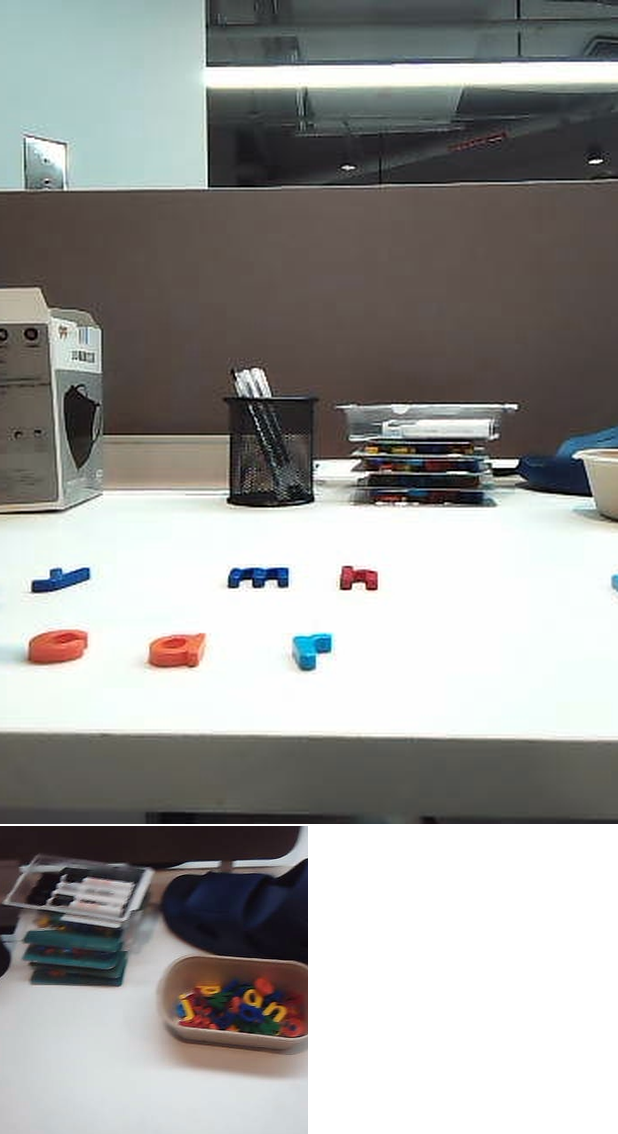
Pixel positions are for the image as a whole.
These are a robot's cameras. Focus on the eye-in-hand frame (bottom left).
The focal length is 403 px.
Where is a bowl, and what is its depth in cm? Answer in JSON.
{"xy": [240, 1033], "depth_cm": 43.7}
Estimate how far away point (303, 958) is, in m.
0.495
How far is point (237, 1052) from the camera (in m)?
0.483
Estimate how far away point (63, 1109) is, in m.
0.458
